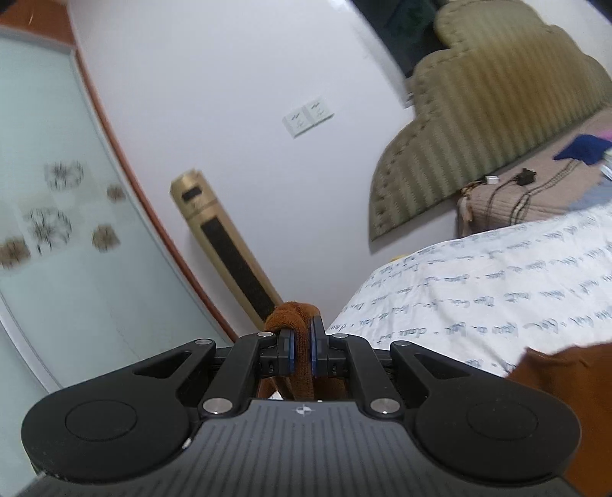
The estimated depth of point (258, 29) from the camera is 871 mm.
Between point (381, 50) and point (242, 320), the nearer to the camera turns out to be point (381, 50).
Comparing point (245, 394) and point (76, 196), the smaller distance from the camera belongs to point (245, 394).
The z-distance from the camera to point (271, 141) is 1011 mm.
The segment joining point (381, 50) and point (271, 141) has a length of 594 mm.
